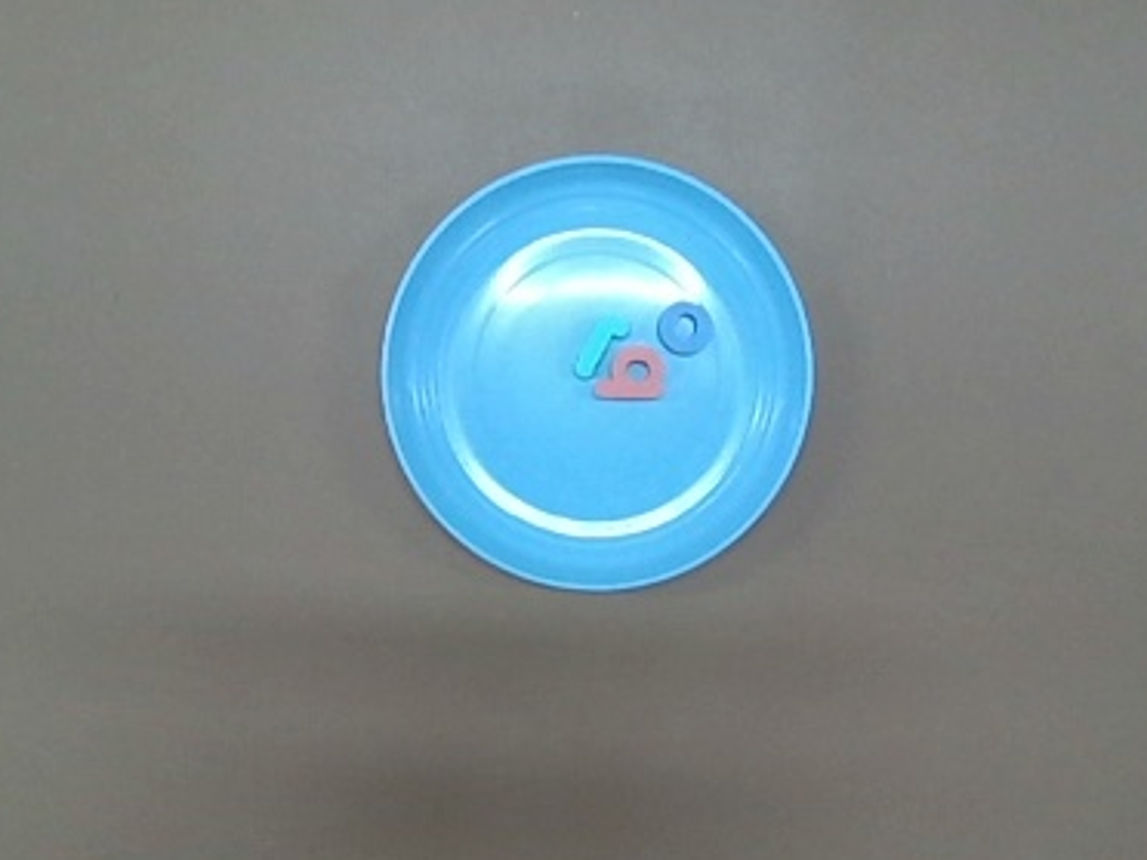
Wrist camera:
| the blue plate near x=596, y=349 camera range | 56 centimeters |
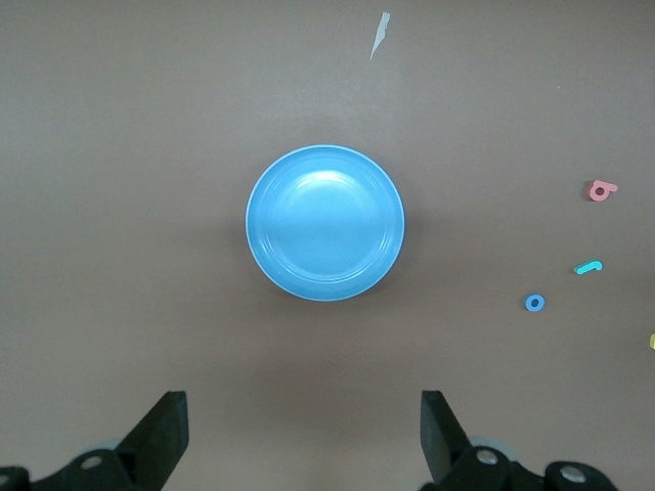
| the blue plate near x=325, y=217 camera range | 51 centimeters |
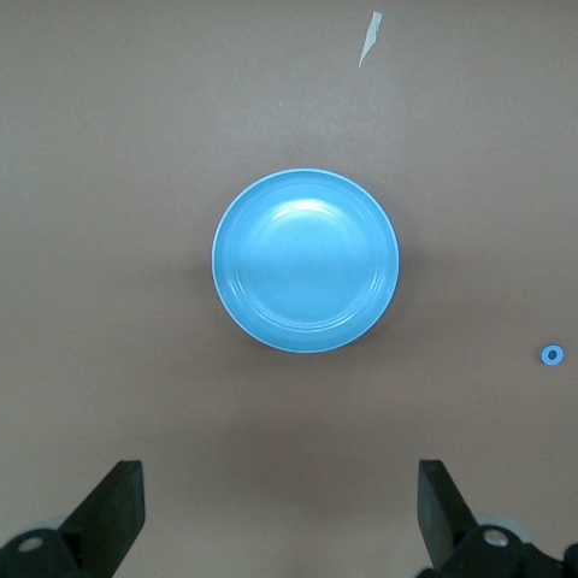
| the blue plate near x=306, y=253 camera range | 51 centimeters |
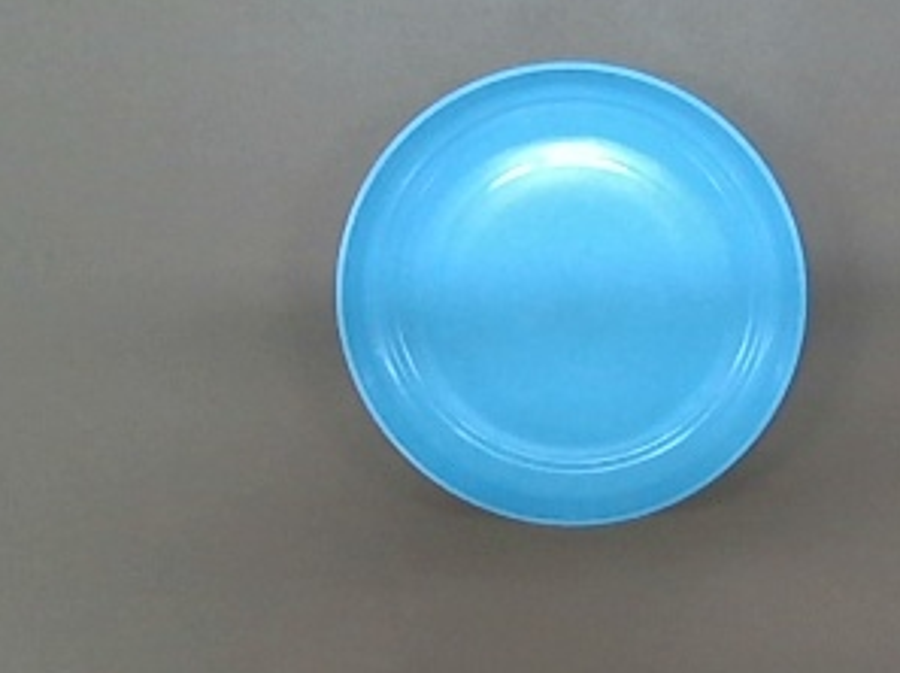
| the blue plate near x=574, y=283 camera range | 51 centimeters |
